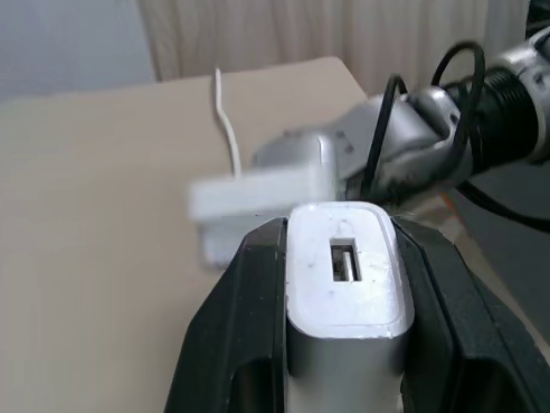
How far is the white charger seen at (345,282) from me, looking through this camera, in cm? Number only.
7.9
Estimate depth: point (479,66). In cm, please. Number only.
21.8
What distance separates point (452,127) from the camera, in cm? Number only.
23.3
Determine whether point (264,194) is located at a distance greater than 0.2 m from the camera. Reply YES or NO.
NO
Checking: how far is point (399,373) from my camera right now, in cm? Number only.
7.8
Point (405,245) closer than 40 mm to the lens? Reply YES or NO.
NO
